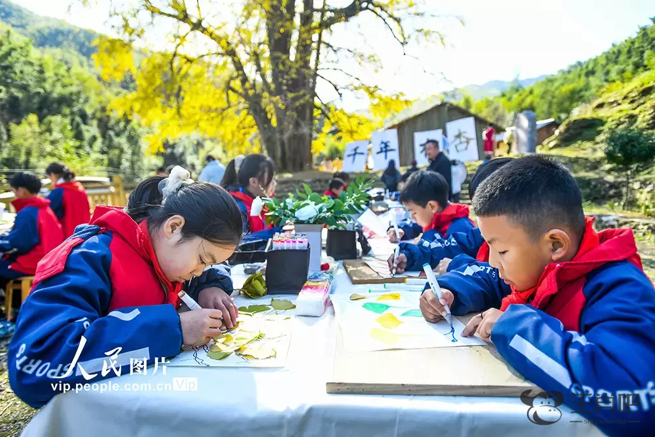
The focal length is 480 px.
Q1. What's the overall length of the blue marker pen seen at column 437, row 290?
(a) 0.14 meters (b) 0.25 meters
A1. a

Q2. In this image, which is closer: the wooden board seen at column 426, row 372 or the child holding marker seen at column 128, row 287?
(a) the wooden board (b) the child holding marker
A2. a

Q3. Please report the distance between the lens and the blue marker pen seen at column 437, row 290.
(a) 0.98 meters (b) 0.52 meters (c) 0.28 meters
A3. a

